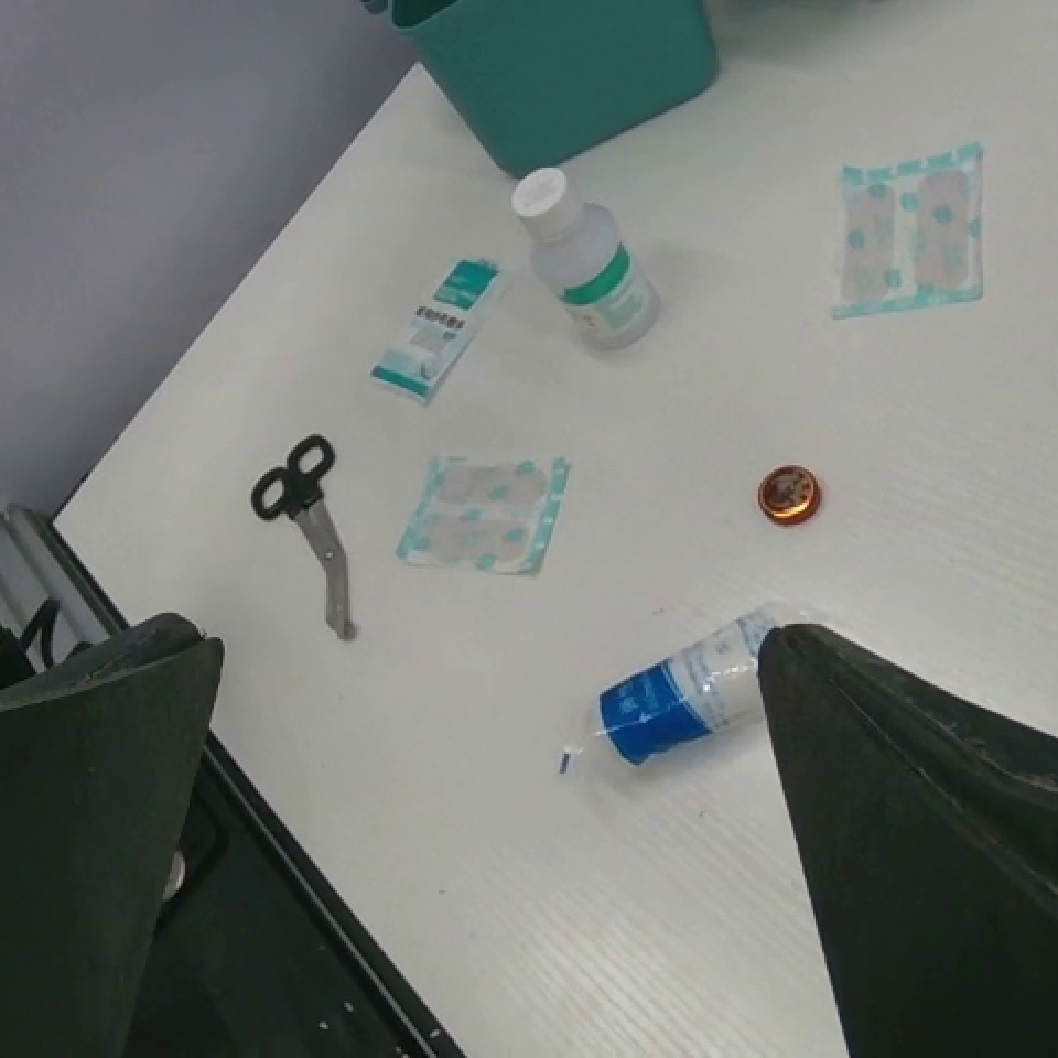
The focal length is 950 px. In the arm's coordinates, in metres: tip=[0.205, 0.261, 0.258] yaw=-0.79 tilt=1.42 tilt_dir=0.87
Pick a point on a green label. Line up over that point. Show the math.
Green label: pixel (602, 285)
Where the gripper would land: (845, 886)
Offset right in the picture ≈ -0.057 m
Offset up in the picture ≈ 0.273 m
Picture right, in the arm's axes = (cos(yaw), sin(yaw)) = (cos(-0.79), sin(-0.79)) = (0.704, -0.710)
Picture up, in the arm's axes = (-sin(yaw), cos(yaw)) = (0.710, 0.704)
Move = offset right × picture right + offset up × picture up = -0.057 × (0.704, -0.710) + 0.273 × (0.710, 0.704) = (0.154, 0.233) m
New position = tip + move = (0.205, 0.261) + (0.154, 0.233) = (0.359, 0.494) m
Length of the move = √(0.154² + 0.233²) = 0.279 m
Already lined up (within 0.02 m)? 0.279 ≥ 0.02, so no
